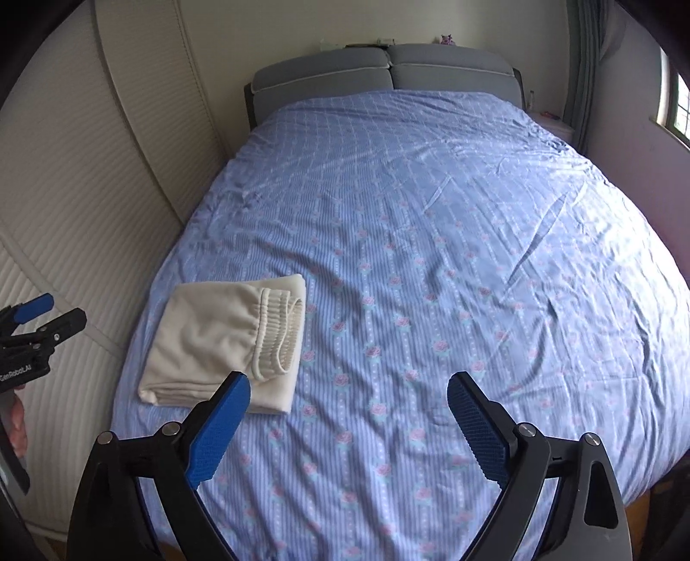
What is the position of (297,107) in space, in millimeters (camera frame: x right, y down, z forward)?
(-287, -1060, 1194)

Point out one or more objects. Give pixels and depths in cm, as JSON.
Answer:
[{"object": "pants", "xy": [224, 345], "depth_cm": 37.8}]

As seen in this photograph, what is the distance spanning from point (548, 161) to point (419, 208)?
0.670m

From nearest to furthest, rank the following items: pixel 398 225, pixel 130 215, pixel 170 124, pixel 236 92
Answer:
pixel 398 225, pixel 130 215, pixel 170 124, pixel 236 92

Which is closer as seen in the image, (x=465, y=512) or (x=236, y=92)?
(x=465, y=512)

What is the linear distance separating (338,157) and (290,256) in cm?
45.6

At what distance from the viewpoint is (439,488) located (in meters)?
0.261

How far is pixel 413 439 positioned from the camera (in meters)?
0.304

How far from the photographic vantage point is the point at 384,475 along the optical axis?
0.283 m

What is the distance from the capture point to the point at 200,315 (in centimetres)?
42.3

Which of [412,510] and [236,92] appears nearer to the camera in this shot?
[412,510]

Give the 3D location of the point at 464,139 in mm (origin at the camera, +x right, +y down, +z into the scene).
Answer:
(430, -589, 798)

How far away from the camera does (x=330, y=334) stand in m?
0.405

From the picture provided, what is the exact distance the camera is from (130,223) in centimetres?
96.4

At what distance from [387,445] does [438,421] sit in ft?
0.243

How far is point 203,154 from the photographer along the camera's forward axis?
5.036 ft

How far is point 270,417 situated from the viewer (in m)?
0.346

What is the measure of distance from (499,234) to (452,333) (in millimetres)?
263
